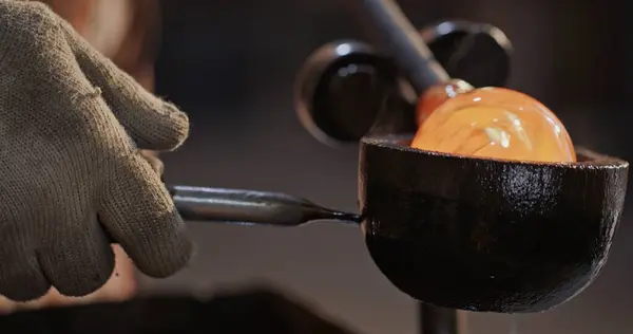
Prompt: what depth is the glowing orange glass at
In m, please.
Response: 0.487m

